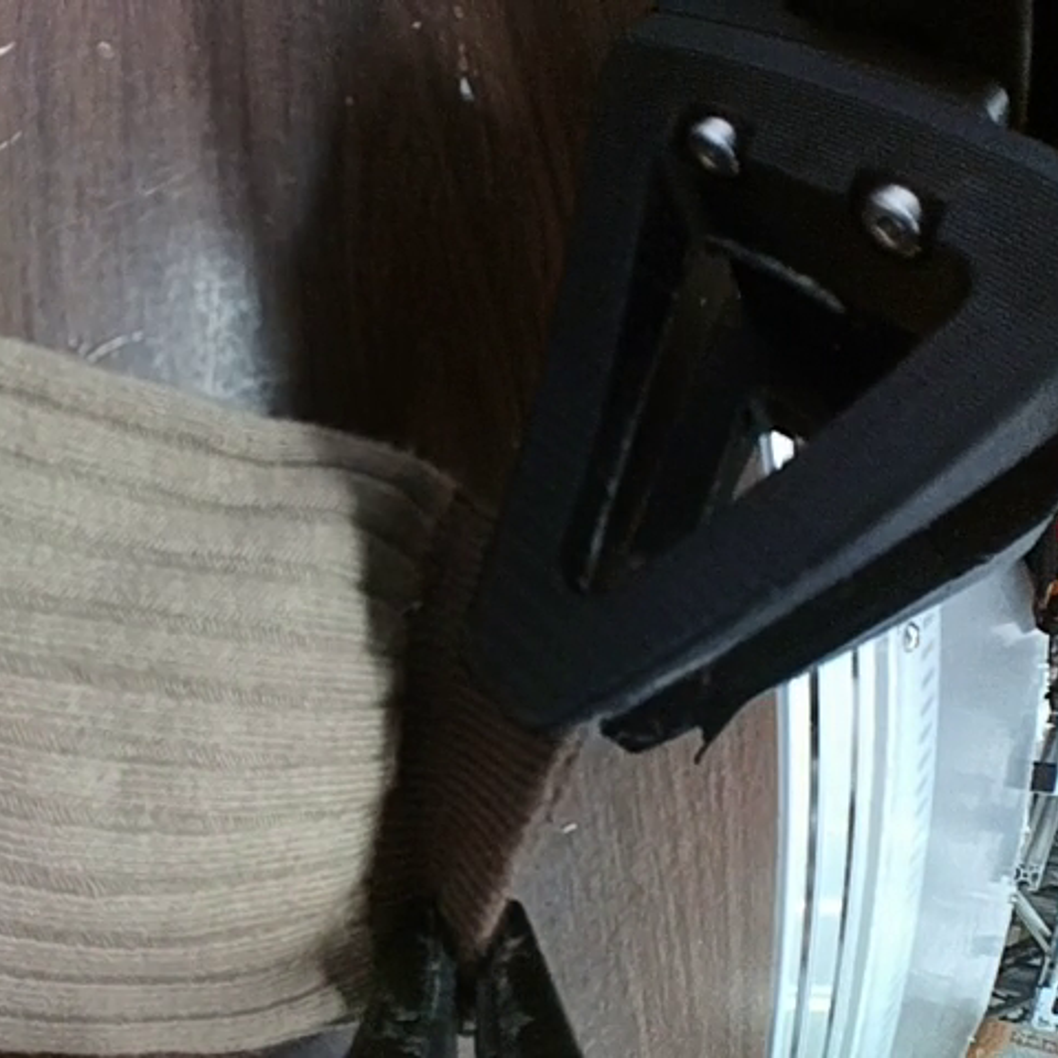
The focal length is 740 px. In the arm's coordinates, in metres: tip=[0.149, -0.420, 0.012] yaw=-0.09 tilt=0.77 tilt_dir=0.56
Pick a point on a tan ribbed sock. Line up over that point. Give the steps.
Tan ribbed sock: at (78, 627)
Spot straight below the gripper: (434, 916)
Gap right in the image ≈ -0.047 m
Gap up in the image ≈ 0.044 m
Image right, in the arm's axes = (cos(yaw), sin(yaw)) = (cos(-0.09), sin(-0.09)) = (0.996, -0.090)
Image up, in the arm's axes = (-sin(yaw), cos(yaw)) = (0.090, 0.996)
Move = gap right × image right + gap up × image up = -0.047 × (0.996, -0.090) + 0.044 × (0.090, 0.996) = (-0.043, 0.048) m
Target = tip + move = (0.149, -0.420) + (-0.043, 0.048) = (0.106, -0.372) m
Length of the move = √((-0.043)² + 0.048²) = 0.064 m
Lined up before the move (within 0.02 m)? 0.064 ≥ 0.02, so no
